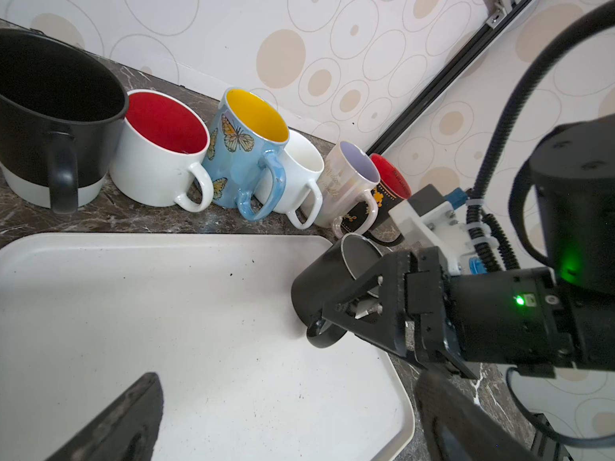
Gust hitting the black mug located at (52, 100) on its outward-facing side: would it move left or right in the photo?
Right.
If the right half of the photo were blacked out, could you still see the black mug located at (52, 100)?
Yes.
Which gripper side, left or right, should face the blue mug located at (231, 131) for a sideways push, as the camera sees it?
Left.
